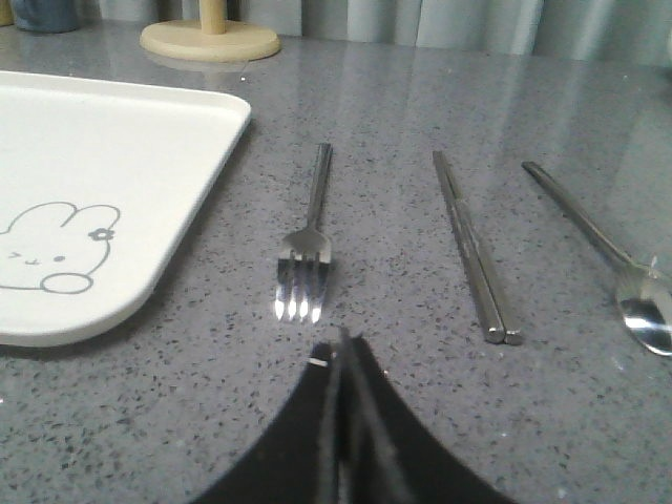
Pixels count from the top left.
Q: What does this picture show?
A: A white tray and some metal utensils, including a fork and a spoon, lie on a speckled gray surface, with a dark gripper at the bottom edge.
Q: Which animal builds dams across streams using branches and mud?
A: The beaver
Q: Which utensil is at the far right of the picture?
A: A spoon
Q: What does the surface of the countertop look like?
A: It is gray with fine, dark and light speckles.
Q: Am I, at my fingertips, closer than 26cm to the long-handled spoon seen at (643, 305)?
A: yes
